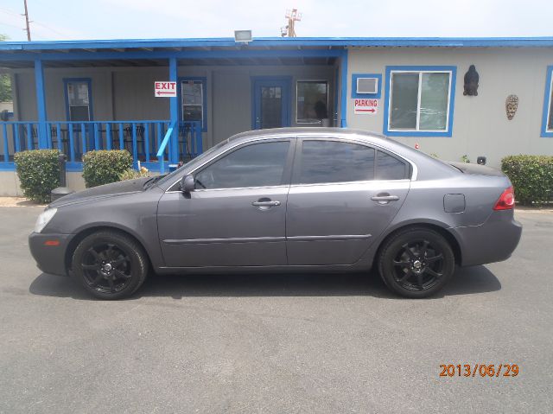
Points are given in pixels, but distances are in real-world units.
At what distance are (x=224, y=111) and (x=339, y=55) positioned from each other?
14.1 feet

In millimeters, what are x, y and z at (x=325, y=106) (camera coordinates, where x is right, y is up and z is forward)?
(1371, 2815, 12703)

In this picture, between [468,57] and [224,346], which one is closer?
[224,346]

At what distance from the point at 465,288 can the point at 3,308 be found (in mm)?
4506

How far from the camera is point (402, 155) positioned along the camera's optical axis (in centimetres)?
436

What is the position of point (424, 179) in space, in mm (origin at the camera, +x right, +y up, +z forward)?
(1408, 263, 4297)

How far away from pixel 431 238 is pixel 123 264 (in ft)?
9.57

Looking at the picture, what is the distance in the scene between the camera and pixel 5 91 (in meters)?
44.2

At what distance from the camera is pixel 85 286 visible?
4.34 metres

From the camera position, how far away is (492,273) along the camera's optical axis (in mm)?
5082

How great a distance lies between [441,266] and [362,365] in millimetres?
1565

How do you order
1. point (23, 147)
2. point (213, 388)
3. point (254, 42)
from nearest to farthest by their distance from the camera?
point (213, 388), point (254, 42), point (23, 147)

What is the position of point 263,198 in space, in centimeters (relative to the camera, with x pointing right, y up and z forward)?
(-12, 8, 420)

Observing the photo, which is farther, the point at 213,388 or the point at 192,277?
the point at 192,277

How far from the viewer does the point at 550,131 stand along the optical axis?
10008 mm

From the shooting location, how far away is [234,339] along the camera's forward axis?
3.56 meters

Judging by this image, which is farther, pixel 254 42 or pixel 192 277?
pixel 254 42

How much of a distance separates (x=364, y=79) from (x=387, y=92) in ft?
1.92

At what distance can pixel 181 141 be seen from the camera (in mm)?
12711

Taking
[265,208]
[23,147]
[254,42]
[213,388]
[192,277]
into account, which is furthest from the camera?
[23,147]

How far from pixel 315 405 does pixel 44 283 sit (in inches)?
139

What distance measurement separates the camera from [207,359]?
10.6 ft

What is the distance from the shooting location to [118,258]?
14.1 ft
